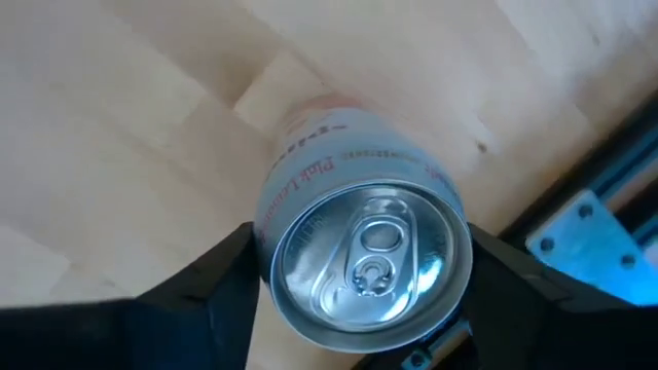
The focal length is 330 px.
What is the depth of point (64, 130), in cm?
18.4
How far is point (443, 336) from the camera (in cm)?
23.5
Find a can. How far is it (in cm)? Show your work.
Position in the image: (362, 227)
Edges: (261, 196), (470, 269)
Size in pixels = √((470 − 261)² + (269 − 196)²) = 221 px
Physical size ≈ 6.1 cm
Depth = focal length × physical size ÷ size in pixels = 330 × 6.1 ÷ 221 = 9.1 cm
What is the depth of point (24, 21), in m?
0.17
